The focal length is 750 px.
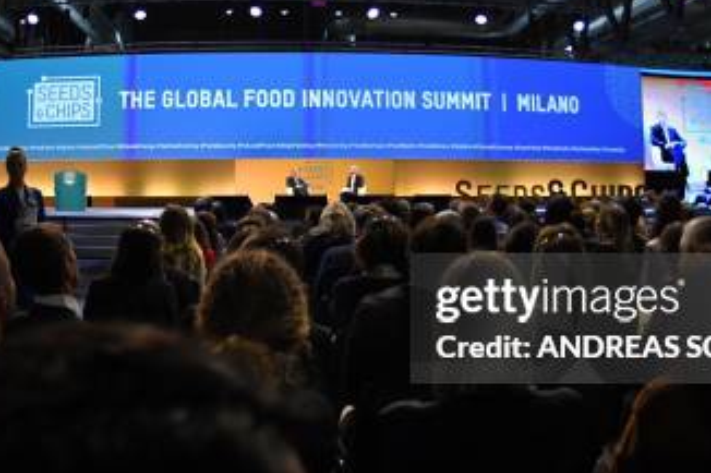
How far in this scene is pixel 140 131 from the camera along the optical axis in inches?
458

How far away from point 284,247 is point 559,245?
1.46m

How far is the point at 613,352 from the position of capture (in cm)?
303

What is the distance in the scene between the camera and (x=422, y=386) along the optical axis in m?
2.66

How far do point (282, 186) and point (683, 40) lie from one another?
10.2 metres

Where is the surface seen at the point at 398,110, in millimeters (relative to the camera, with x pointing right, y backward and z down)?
(666, -12052, -2033)

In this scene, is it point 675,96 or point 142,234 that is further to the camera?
point 675,96

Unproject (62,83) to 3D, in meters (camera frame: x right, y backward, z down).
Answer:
(-4.73, -11.64, -2.45)

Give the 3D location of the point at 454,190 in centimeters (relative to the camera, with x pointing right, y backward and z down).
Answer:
(166, -1297, -79)

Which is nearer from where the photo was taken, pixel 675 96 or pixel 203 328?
pixel 203 328

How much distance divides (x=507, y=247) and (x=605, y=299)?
2.81 ft

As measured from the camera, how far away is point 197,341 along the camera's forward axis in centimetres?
49

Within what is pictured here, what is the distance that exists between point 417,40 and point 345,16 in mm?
2179

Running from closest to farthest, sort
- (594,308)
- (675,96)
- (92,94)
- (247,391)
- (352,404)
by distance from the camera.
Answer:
(247,391) → (352,404) → (594,308) → (92,94) → (675,96)

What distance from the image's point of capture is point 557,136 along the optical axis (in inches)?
505

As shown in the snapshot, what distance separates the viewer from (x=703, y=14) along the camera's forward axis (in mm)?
11445

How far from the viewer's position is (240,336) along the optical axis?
84.1 inches

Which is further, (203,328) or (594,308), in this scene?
(594,308)

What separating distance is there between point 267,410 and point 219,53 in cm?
1179

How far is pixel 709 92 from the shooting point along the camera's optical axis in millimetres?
14748

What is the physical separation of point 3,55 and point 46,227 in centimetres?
1123

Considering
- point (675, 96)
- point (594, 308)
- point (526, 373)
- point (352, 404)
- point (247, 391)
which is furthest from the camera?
point (675, 96)

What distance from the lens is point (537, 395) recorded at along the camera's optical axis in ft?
5.92
